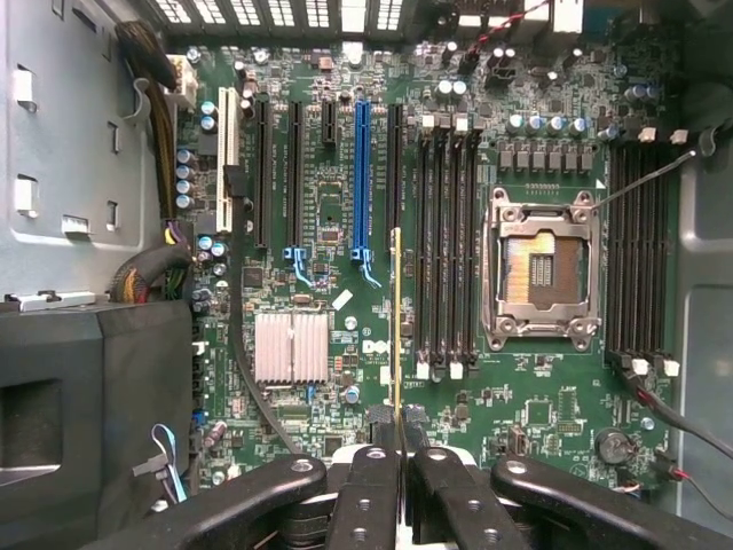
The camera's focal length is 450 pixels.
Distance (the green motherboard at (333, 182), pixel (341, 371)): 12 cm.
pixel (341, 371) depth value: 29 cm.
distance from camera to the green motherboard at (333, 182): 28 cm.
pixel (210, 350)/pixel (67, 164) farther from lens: Pixel (210, 350).
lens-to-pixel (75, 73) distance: 19 cm.
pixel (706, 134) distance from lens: 27 cm.
